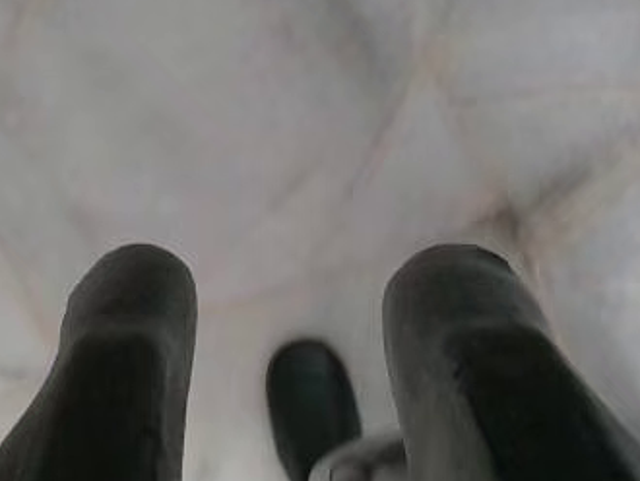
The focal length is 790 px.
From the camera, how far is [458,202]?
63.8 centimetres

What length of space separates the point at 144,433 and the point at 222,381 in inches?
22.48

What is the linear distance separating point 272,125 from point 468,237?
0.584 ft

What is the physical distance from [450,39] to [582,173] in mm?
148

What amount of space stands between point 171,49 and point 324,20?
124 millimetres

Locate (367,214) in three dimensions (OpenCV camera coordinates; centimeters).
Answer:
(3.7, -2.0, 63.3)

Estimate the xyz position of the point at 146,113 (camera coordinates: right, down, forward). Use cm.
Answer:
(-13.8, -10.1, 62.0)

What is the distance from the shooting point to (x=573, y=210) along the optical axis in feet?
2.113

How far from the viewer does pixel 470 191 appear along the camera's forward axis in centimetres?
63.8

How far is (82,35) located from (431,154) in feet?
0.963

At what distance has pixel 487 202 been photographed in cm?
63.9

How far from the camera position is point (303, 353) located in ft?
2.036

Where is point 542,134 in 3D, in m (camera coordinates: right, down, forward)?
(0.173, -0.083, 0.643)

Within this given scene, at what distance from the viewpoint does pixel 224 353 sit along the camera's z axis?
62.3 centimetres

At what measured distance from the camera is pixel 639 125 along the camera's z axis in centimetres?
64.8

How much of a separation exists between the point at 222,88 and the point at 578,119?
282 millimetres

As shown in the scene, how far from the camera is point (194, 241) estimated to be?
2.038 ft

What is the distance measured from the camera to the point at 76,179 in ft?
2.019
